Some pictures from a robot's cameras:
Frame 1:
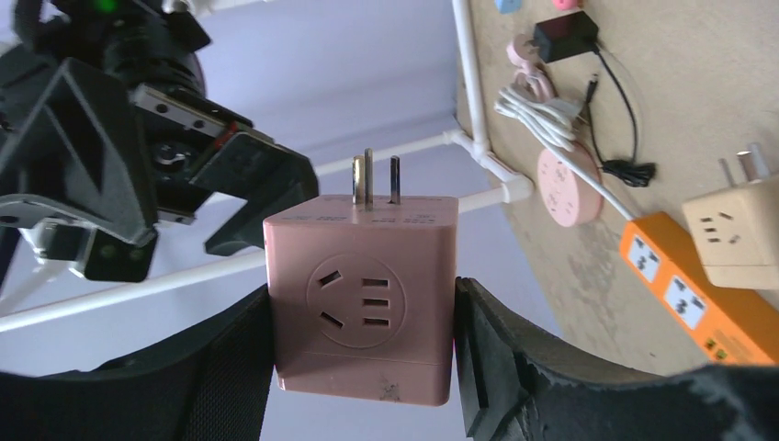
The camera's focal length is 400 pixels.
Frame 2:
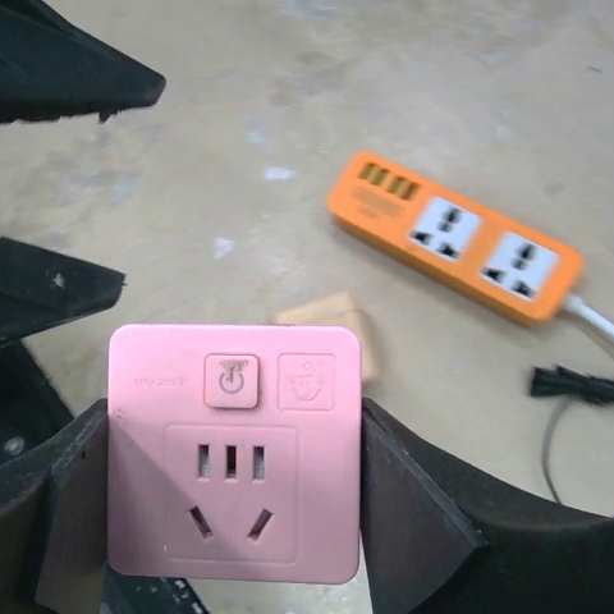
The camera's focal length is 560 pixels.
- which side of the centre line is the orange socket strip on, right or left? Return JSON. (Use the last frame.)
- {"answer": "right"}
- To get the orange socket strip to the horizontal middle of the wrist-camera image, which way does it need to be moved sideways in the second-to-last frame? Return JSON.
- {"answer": "left"}
